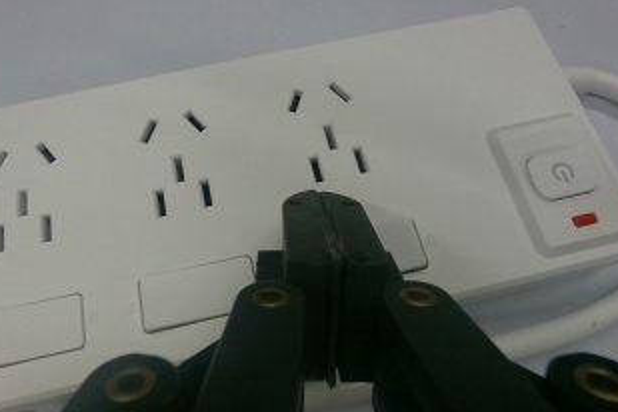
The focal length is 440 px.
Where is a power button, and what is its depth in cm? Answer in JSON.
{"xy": [563, 177], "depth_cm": 11.7}
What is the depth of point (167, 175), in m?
0.122
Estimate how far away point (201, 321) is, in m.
0.107
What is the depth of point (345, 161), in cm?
12.2
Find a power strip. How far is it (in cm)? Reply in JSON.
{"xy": [71, 217], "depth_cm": 11.8}
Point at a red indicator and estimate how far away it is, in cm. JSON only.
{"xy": [587, 219], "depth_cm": 11.3}
